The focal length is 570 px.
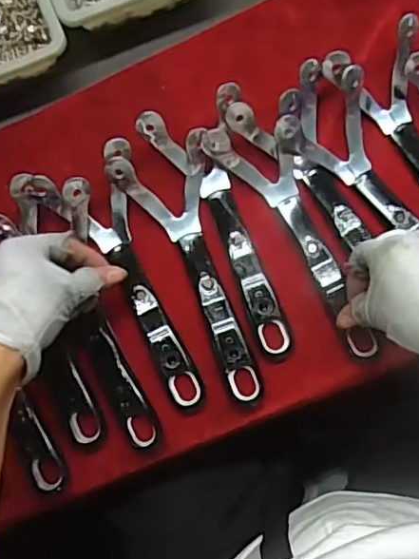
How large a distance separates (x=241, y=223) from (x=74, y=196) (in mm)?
139

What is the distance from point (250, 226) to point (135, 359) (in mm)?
146

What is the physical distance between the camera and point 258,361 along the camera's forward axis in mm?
459

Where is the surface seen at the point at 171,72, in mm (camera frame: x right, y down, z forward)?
(-34, -182, 517)

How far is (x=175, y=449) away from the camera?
457 millimetres

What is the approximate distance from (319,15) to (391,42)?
0.067m

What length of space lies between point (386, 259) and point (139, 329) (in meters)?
0.202

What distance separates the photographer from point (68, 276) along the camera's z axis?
0.397 m

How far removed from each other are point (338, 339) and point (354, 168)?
0.146m

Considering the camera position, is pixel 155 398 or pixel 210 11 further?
pixel 210 11

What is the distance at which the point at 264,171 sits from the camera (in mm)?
487

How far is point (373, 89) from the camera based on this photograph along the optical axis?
0.501 metres

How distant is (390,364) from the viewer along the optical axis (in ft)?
1.510

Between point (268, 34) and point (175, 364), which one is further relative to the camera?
point (268, 34)

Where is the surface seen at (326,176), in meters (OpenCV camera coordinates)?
(0.099, -0.087, 0.486)

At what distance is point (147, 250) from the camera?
0.481m

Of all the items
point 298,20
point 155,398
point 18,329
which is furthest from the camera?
point 298,20

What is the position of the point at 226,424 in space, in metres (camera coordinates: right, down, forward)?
(0.014, 0.120, 0.460)

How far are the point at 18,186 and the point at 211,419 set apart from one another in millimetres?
245

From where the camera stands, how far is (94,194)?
49.0cm

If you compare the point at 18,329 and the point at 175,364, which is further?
the point at 175,364

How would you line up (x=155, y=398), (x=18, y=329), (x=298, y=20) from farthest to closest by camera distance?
1. (x=298, y=20)
2. (x=155, y=398)
3. (x=18, y=329)

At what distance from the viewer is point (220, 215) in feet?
1.585
